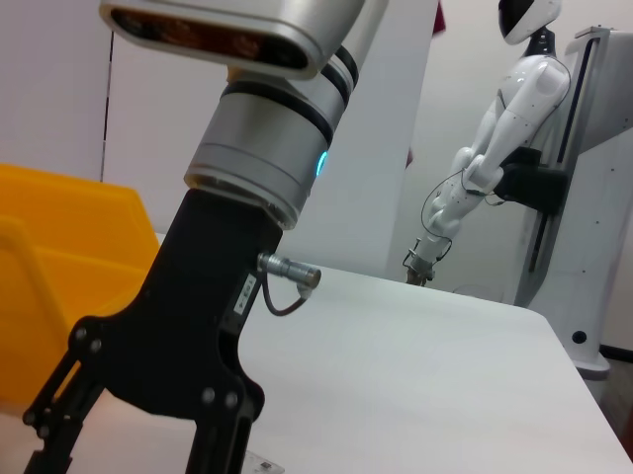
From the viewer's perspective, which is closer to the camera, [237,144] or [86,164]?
[237,144]

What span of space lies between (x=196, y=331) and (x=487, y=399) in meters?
0.33

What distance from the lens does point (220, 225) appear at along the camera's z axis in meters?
0.24

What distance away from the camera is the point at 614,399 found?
2.48m

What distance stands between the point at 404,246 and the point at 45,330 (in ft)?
8.11

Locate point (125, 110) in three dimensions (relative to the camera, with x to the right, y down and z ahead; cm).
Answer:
(-24.5, -17.2, 80.6)

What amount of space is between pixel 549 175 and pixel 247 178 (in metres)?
1.81

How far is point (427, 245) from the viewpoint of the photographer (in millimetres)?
2038

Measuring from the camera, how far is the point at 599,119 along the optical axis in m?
1.87

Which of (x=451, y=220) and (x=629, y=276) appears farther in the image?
(x=629, y=276)

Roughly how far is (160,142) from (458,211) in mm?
1302

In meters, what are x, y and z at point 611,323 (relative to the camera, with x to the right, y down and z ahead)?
(1.364, 0.380, 2.750)

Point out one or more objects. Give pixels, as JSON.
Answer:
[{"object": "yellow bin", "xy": [59, 286]}]

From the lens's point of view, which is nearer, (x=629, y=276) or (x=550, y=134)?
(x=550, y=134)

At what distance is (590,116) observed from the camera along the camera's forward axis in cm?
187.4

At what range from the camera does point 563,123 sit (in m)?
1.90

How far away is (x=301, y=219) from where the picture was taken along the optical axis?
79.5 centimetres

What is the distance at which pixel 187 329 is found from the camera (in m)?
0.23
